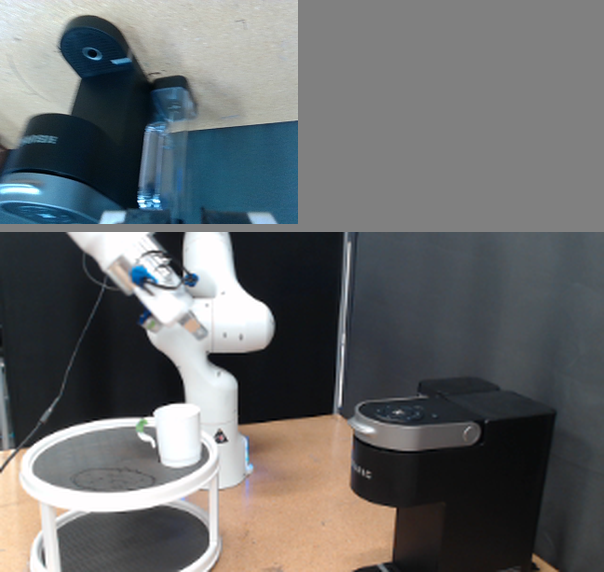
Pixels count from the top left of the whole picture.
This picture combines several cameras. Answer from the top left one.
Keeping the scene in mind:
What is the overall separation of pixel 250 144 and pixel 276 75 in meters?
0.193

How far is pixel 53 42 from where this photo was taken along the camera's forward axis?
53.5 centimetres

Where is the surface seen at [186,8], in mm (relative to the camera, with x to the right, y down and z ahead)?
(51, -160, 444)

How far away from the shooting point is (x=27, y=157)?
0.336m

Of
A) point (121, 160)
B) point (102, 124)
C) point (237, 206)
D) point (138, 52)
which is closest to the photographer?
point (121, 160)

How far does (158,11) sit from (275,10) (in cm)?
17.7

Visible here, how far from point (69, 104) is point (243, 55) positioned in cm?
42.4

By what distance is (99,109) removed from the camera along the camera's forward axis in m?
0.494

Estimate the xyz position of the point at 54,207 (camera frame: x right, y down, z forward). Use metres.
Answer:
(-0.109, 0.106, 0.316)

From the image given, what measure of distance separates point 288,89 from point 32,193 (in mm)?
496

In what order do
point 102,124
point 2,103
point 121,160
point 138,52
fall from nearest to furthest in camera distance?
point 121,160
point 102,124
point 138,52
point 2,103

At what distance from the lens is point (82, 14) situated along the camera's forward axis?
0.475 metres

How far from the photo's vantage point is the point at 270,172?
2.042 feet

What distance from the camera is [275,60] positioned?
0.515 meters

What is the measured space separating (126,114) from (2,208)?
0.216 m

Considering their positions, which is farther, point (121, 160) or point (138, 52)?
point (138, 52)

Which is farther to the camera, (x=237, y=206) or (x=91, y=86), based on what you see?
(x=237, y=206)

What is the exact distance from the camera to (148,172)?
1.389 ft

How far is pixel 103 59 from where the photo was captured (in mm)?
515

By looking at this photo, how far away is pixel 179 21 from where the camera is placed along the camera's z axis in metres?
0.467

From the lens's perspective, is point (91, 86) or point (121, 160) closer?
point (121, 160)

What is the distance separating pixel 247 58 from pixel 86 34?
28.5cm

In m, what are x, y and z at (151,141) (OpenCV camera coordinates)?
(-0.004, 0.048, 0.452)
